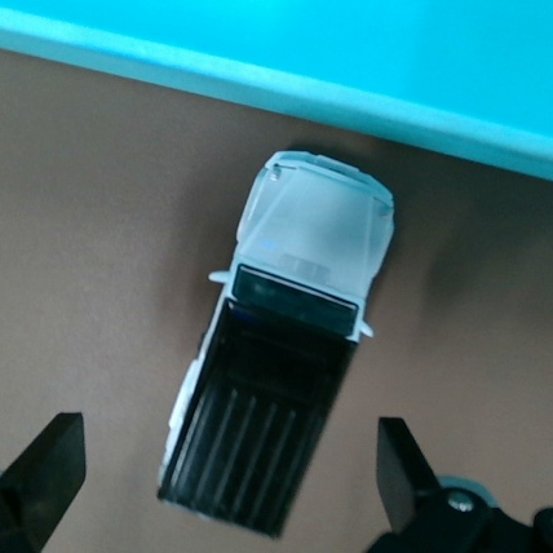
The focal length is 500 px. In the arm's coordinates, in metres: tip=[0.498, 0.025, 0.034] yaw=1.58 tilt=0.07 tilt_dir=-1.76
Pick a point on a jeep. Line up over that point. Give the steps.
Jeep: pixel (284, 333)
Where the gripper would land: (234, 426)
Offset right in the picture ~ 0.016 m
Offset up in the picture ~ 0.034 m
Picture right, in the arm's axes = (cos(yaw), sin(yaw)) = (cos(1.58), sin(1.58)) = (-0.009, 1.000)
Picture up, in the arm's axes = (-sin(yaw), cos(yaw)) = (-1.000, -0.009)
Move = offset right * picture right + offset up * picture up = 0.016 * (-0.009, 1.000) + 0.034 * (-1.000, -0.009) = (-0.034, 0.016) m
Goal = tip + move = (0.498, 0.025) + (-0.034, 0.016) = (0.464, 0.041) m
Distance to move = sqrt((-0.034)**2 + 0.016**2) = 0.038 m
Lined up already (within 0.02 m)? 0.038 >= 0.02, so no
